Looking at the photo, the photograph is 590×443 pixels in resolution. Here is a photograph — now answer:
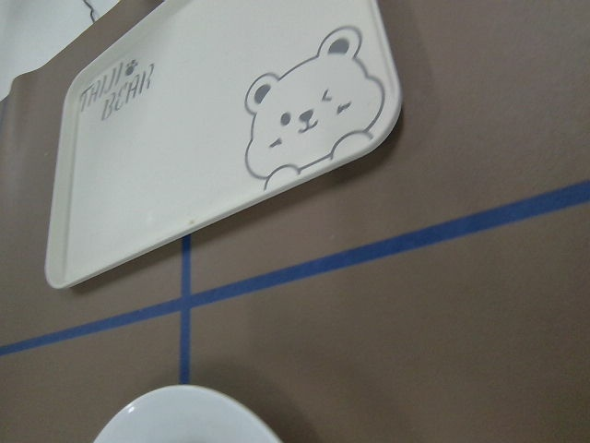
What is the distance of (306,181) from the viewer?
0.974ft

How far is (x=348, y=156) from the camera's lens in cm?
27.5

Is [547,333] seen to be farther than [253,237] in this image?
No

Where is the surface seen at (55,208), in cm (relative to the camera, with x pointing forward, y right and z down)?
(49.7, -28.0, -1.4)

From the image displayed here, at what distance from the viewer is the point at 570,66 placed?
216 millimetres

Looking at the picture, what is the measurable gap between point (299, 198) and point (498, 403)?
0.170 m

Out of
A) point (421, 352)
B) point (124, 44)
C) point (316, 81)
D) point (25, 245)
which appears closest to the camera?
point (421, 352)

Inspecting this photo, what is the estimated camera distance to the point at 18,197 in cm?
59.8

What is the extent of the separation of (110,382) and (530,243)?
35.0cm

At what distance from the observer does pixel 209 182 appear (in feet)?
1.160

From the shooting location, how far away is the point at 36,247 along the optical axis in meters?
0.530

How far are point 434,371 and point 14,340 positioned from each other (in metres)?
0.501

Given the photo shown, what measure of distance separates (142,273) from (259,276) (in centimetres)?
13.9

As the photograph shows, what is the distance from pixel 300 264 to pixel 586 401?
16.7 centimetres

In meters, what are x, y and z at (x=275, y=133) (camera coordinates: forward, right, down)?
(0.323, -0.015, -0.066)

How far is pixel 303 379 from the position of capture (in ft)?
0.850

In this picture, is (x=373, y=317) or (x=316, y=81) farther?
(x=316, y=81)

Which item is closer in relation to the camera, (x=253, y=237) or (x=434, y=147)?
(x=434, y=147)

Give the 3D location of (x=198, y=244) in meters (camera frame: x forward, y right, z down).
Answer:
(0.350, -0.079, 0.020)

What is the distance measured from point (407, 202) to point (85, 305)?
1.127 ft

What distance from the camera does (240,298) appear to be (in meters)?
0.309

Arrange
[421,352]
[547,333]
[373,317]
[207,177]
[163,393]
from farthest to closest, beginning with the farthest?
[207,177] > [163,393] > [373,317] > [421,352] > [547,333]

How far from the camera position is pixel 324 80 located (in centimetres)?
30.7
